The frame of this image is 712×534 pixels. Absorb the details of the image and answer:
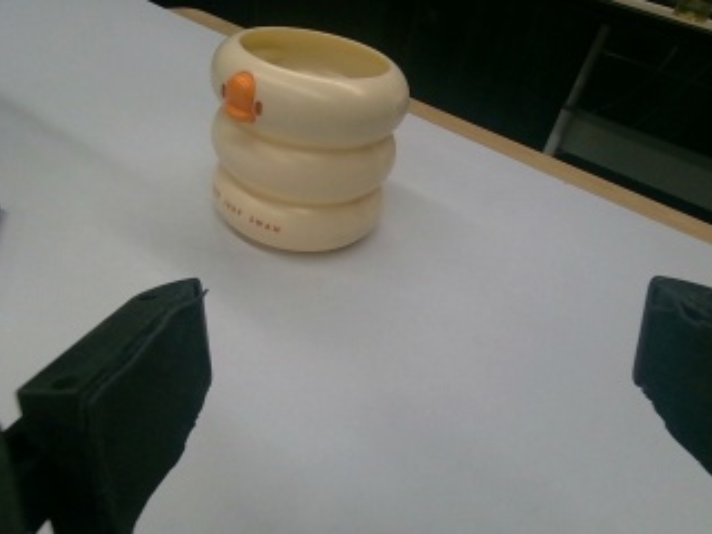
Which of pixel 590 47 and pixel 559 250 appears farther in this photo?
pixel 590 47

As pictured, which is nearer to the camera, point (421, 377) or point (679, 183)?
point (421, 377)

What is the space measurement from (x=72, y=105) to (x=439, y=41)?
1.52 meters

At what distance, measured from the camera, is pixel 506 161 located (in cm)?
44.0

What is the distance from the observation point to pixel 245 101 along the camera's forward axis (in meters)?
0.22

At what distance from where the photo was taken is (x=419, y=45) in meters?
1.69

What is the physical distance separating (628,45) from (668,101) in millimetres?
210

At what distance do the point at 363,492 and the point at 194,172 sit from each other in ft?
0.78

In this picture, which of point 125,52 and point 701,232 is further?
point 125,52

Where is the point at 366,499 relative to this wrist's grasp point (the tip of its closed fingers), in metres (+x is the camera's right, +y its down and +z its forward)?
(-0.010, 0.078, 0.064)

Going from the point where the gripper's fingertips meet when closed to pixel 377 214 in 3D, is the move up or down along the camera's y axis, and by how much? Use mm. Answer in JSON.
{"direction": "up", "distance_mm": 38}

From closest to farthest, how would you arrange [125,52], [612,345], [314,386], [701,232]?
1. [314,386]
2. [612,345]
3. [701,232]
4. [125,52]

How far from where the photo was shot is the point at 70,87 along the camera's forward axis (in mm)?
391

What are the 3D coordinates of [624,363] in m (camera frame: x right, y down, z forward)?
(0.146, 0.053, 0.256)

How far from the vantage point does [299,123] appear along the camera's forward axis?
0.22 m

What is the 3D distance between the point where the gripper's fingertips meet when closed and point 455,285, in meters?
0.18

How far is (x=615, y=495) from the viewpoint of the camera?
0.636ft

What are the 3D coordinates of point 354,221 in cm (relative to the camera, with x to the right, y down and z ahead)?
(0.0, -2.6, 27.3)

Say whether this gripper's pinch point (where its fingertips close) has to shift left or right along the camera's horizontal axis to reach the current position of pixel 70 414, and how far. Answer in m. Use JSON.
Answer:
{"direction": "left", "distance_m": 0.048}

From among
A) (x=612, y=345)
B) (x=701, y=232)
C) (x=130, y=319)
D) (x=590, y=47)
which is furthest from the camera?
(x=590, y=47)

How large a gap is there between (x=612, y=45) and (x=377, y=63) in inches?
58.06

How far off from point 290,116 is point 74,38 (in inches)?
14.88

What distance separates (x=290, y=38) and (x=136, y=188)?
12.9 cm

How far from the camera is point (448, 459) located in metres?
0.19

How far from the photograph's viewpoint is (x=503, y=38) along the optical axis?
153.5cm

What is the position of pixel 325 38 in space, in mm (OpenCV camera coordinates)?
(-17, -133, 283)

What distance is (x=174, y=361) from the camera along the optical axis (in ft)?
0.26
